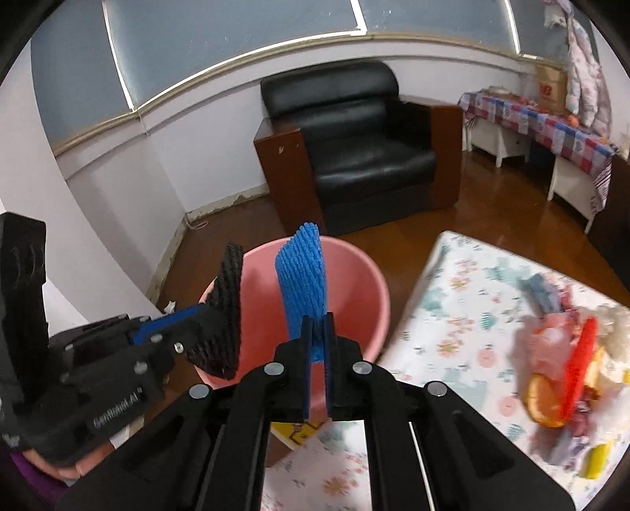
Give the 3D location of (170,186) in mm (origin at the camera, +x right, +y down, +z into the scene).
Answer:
(-1073, -537, 1503)

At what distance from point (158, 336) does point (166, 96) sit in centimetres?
167.4

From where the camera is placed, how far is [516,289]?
0.218 meters

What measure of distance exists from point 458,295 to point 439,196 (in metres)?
0.988

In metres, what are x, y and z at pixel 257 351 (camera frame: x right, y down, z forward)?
(-0.096, 0.151, 0.370)

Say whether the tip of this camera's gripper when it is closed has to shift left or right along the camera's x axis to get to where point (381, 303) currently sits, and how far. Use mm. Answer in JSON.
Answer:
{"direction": "right", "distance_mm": 60}

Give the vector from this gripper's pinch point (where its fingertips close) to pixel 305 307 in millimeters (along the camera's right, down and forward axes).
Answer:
(-7, -9, 5)

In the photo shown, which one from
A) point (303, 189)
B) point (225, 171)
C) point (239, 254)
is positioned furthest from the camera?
point (225, 171)

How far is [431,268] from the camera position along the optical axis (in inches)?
11.33

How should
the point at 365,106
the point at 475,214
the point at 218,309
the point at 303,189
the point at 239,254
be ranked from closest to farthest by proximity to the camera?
the point at 218,309, the point at 239,254, the point at 303,189, the point at 475,214, the point at 365,106

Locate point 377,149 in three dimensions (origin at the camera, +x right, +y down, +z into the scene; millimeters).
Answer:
(282, -509, 1017)

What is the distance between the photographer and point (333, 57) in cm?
110.0

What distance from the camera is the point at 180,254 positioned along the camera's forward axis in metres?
1.410

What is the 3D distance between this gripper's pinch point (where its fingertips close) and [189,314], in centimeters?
8.6

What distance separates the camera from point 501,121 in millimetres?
1087

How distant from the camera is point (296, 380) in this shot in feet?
0.249

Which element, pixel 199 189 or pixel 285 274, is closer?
pixel 285 274

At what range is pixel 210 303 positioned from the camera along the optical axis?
0.151m

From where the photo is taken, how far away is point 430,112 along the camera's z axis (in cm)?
77.5

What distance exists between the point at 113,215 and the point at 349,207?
47.11 inches

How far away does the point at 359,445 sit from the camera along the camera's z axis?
15.9cm

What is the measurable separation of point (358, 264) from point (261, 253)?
0.136m

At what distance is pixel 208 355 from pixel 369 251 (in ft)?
3.102

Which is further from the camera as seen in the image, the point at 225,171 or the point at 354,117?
the point at 225,171

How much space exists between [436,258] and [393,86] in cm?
135.0

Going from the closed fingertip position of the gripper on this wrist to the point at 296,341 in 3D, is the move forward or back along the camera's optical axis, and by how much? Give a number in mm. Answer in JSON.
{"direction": "back", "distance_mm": 34}

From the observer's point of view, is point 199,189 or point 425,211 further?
point 199,189
